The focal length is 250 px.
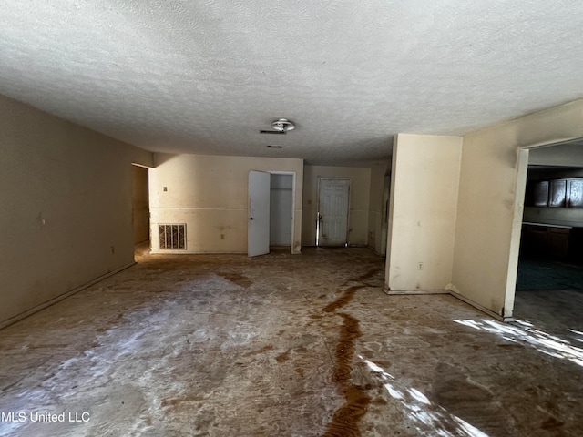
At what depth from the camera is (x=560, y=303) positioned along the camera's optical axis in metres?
3.46

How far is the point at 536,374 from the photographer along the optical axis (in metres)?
2.02

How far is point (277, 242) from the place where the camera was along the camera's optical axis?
7.09 m

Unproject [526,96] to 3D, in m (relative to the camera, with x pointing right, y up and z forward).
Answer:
(2.07, 1.08, 2.16)

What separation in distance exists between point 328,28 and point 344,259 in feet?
16.2

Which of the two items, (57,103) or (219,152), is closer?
(57,103)

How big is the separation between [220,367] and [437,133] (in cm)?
389

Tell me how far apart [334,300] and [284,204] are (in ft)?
13.0

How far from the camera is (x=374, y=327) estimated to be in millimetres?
2736

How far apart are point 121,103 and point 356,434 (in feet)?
11.4

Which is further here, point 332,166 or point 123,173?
point 332,166

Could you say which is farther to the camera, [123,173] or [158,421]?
[123,173]

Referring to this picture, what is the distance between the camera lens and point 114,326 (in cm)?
263

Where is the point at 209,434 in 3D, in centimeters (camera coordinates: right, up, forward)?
(-49, -128, 145)

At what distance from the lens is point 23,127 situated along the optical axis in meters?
2.63

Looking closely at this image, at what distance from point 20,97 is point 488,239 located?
5544 mm

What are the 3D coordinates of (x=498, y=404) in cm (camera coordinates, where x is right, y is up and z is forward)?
(145, -131, 172)

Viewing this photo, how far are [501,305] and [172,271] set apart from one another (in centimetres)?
502

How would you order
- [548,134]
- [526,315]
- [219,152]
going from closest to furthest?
[548,134]
[526,315]
[219,152]

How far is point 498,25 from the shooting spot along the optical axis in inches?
50.4

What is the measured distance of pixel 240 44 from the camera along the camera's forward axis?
150cm

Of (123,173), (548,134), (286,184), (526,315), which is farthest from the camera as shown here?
(286,184)

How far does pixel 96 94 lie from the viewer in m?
2.32
